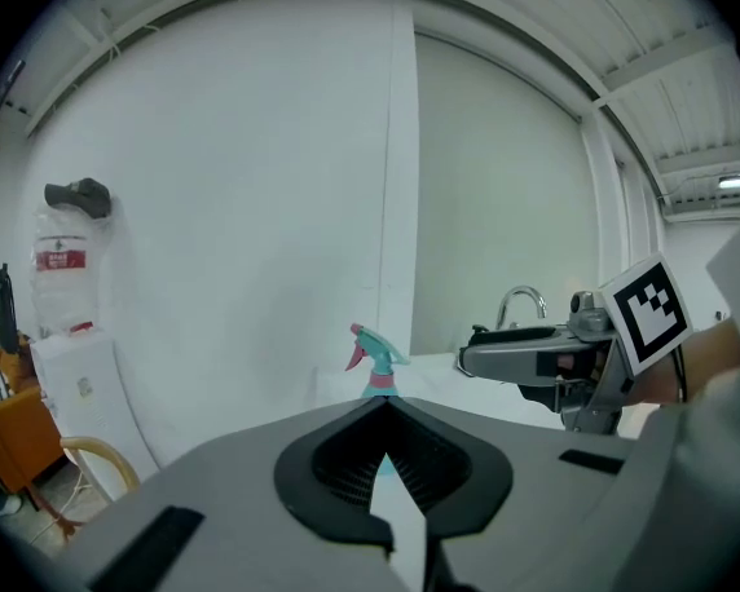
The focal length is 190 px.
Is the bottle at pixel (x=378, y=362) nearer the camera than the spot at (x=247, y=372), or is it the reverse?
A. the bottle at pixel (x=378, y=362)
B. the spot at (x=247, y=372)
A
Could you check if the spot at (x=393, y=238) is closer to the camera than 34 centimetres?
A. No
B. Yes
A
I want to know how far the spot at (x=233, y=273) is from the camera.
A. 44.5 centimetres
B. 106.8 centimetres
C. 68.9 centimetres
A
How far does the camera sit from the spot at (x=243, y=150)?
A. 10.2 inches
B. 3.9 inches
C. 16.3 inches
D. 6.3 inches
C
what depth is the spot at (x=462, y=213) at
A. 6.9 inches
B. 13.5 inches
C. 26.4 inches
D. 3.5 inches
C
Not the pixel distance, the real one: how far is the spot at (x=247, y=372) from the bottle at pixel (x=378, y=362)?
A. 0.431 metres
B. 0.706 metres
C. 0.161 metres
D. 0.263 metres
A
